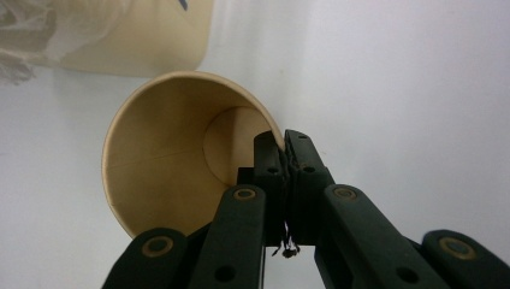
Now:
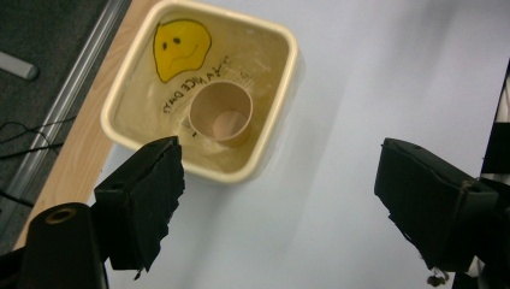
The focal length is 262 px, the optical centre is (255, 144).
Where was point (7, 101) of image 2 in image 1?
out of view
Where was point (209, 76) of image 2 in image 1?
out of view
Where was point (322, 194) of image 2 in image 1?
[327, 64]
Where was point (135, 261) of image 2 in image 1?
on the gripper
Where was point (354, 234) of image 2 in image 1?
[403, 126]
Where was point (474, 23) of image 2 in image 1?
out of view
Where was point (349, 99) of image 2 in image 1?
out of view
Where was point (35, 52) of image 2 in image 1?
out of view
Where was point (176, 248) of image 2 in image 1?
[96, 222]
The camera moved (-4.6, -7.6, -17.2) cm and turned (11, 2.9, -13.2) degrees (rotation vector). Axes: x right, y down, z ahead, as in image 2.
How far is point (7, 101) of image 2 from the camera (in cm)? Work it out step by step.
Same point in image 1: out of view, so can't triangulate
Estimated depth ≈ 125.4 cm
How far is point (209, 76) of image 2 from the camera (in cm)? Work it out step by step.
Same point in image 1: out of view, so can't triangulate
Estimated depth ≈ 34.8 cm
